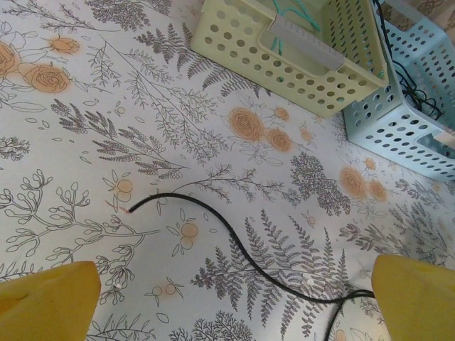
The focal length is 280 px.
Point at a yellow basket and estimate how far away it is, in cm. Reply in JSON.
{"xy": [328, 69], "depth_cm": 27.6}
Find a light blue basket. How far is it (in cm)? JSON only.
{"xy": [382, 123], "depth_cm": 31.2}
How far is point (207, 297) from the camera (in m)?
0.20
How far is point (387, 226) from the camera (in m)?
0.32
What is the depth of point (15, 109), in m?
0.19
